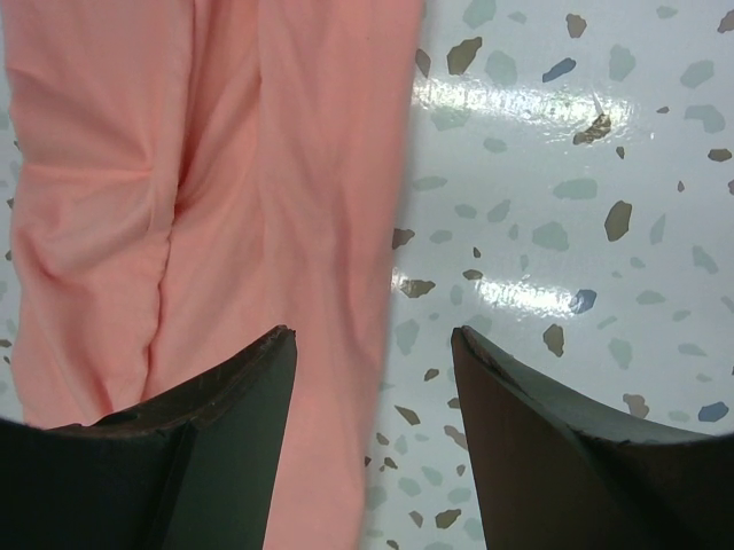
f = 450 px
Input: How far are the tips of the gripper jaws from the pink cloth seen at (212, 143)? Answer in a sentence.
Output: The distance separating the pink cloth seen at (212, 143) from the fingertips is 15.8 centimeters.
